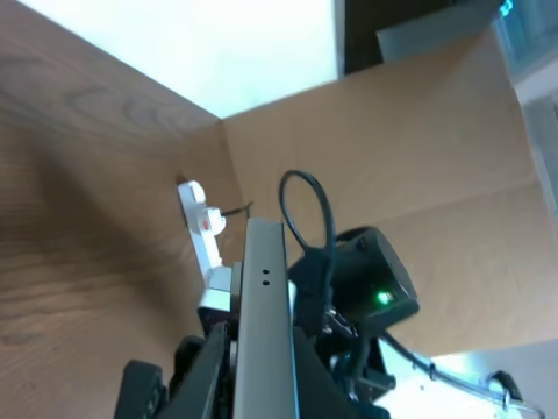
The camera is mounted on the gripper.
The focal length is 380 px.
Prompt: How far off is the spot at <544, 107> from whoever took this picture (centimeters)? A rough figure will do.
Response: 293 cm.

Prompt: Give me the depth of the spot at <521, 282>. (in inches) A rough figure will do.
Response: 38 in.

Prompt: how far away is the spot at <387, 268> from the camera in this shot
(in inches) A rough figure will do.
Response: 9 in.

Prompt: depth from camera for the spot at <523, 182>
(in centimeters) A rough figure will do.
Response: 96 cm.

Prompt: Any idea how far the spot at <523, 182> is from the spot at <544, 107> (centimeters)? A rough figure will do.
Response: 254 cm.

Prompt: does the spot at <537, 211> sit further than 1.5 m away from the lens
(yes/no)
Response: No.

